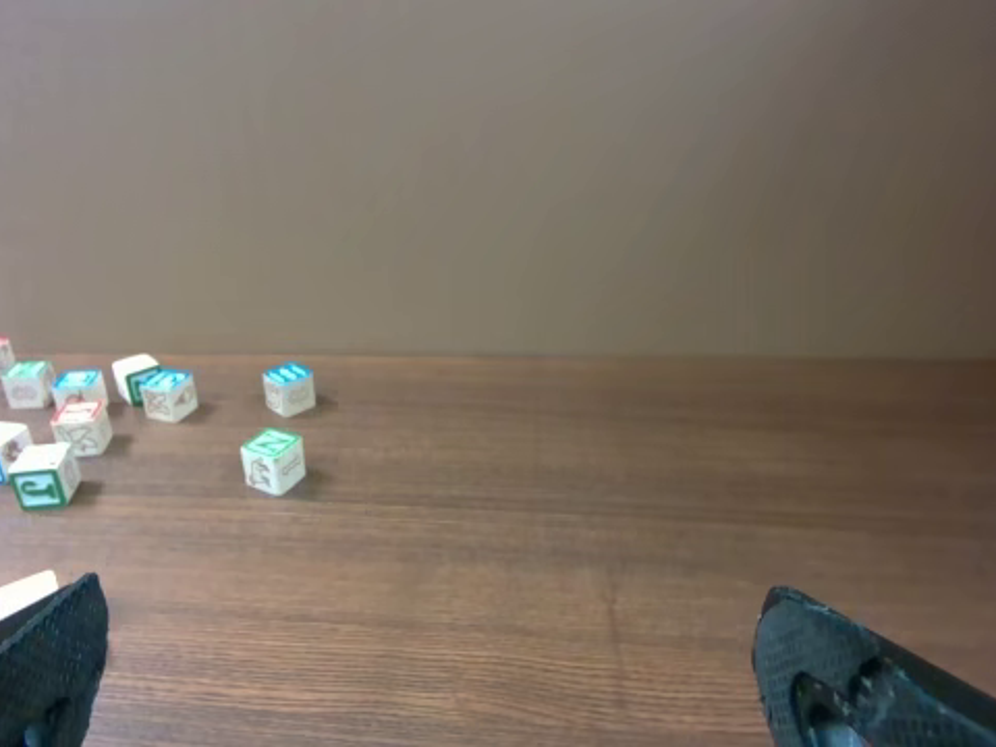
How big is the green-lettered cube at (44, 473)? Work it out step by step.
True span ≈ 4.0 cm
Edge pixels: (42, 444), (48, 506)
Span in the image = √((48 - 42)² + (506 - 444)²) = 62 px
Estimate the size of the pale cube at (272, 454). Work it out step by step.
True span ≈ 4.3 cm
Edge pixels: (269, 429), (277, 495)
Span in the image = √((277 - 269)² + (495 - 429)²) = 66 px
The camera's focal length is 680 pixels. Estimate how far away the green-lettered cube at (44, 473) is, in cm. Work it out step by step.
Depth = focal length · true span / span in the image = 680 · 4.0 / 62 = 43.9 cm
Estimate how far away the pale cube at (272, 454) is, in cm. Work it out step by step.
Depth = focal length · true span / span in the image = 680 · 4.3 / 66 = 44.3 cm
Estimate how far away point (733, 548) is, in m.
0.375
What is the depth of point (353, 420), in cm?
51.5
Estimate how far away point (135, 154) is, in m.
0.577
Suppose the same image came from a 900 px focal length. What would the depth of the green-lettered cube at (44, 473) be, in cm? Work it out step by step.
Depth = focal length · true span / span in the image = 900 · 4.0 / 62 = 58.1 cm
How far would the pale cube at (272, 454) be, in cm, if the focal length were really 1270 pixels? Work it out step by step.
Depth = focal length · true span / span in the image = 1270 · 4.3 / 66 = 82.7 cm
